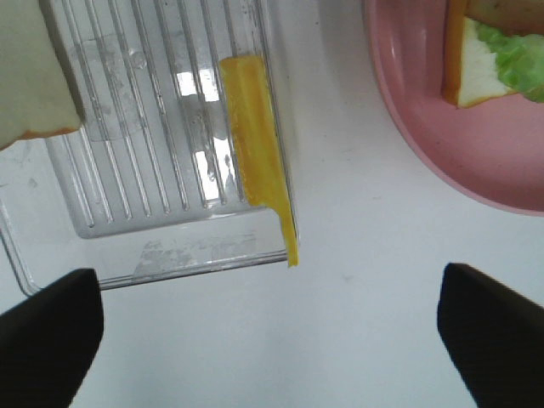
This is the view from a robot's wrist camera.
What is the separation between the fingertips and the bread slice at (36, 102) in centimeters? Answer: 14.0cm
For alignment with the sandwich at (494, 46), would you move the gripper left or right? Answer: Right
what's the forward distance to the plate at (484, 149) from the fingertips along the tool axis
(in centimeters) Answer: 11.9cm
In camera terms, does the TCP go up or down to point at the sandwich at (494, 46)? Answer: Up
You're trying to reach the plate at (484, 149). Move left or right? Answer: Right
